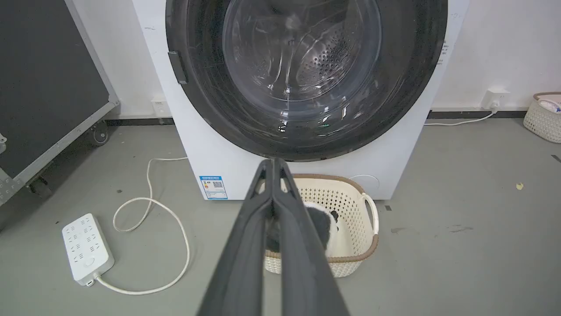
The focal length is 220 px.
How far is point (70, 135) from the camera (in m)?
0.851
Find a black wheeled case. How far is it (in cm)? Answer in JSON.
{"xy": [44, 87], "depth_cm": 74.4}
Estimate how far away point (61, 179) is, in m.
0.889
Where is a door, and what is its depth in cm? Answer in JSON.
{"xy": [206, 105], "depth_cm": 46.2}
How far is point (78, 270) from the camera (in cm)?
54.8
